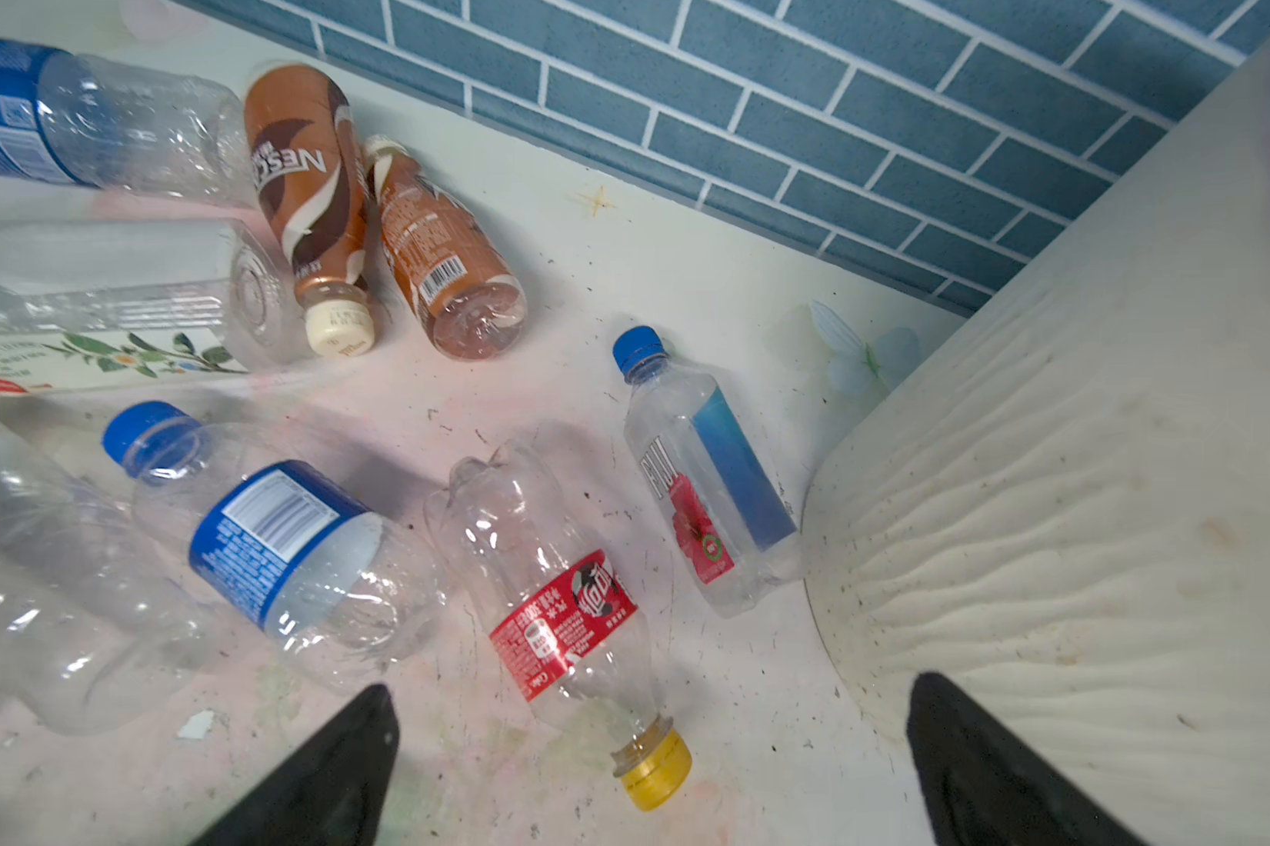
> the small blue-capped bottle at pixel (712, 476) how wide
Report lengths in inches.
2.5 inches.
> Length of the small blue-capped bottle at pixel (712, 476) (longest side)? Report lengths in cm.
16.2 centimetres.
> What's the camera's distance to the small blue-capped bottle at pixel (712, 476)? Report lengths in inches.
11.2 inches.
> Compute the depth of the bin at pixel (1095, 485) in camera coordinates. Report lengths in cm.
17.6 centimetres.
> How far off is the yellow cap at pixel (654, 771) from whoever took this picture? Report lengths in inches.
8.4 inches.
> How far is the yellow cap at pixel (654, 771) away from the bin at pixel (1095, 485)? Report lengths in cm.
19.2 centimetres.
